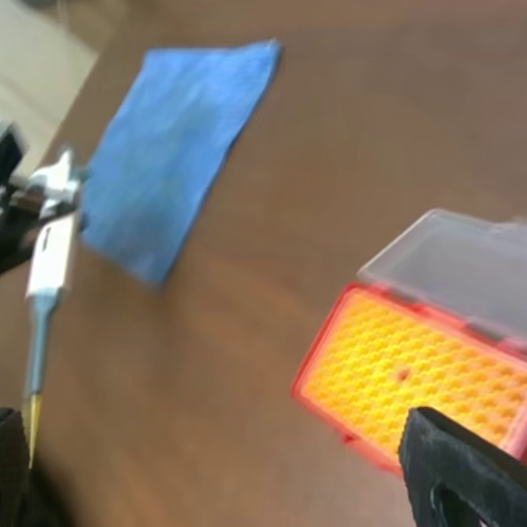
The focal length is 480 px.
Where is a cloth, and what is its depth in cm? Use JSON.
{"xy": [196, 90], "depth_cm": 62.8}
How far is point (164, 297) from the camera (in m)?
0.527
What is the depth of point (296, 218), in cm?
44.3
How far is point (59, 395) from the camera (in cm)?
59.4
